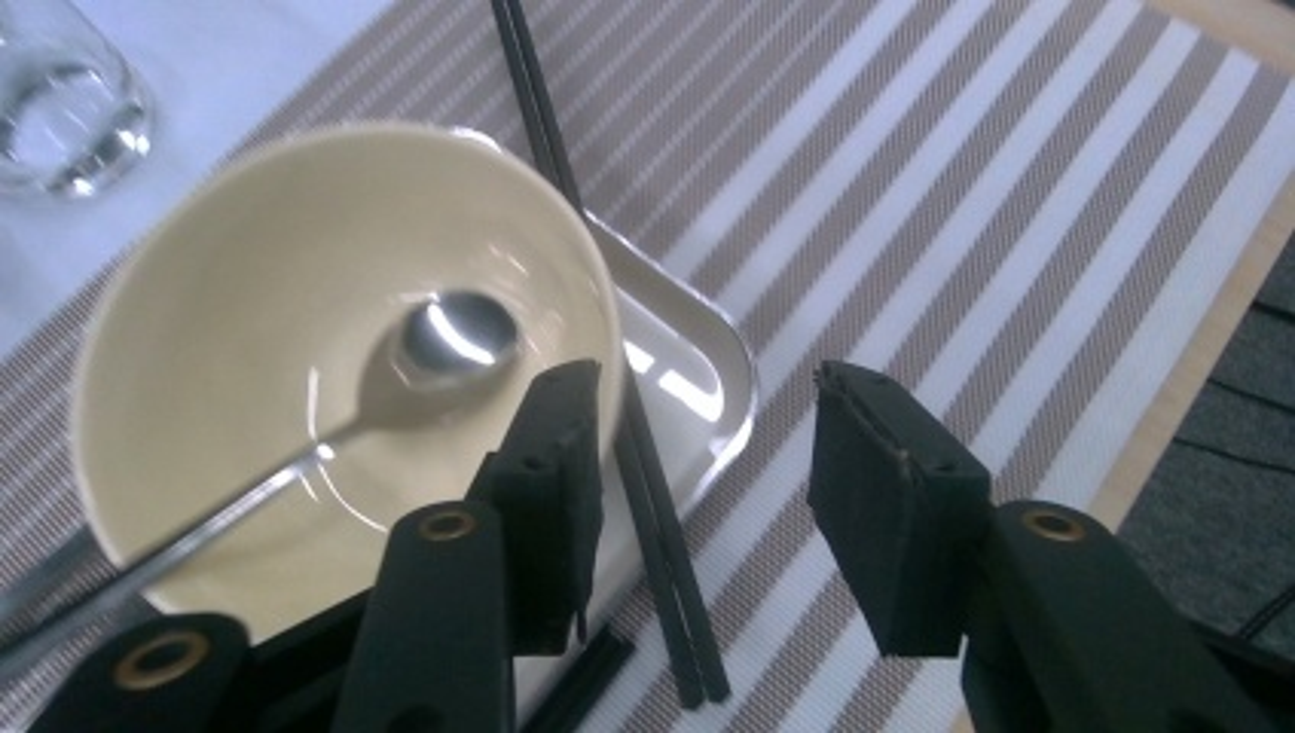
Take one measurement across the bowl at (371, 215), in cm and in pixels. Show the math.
Physical size ≈ 12.0 cm
Opposite edges: (84, 496), (580, 218)
Size in the image = √((580 - 84)² + (496 - 218)²) = 569 px
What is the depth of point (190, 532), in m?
0.140
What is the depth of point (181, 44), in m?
0.255
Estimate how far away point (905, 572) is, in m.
0.075
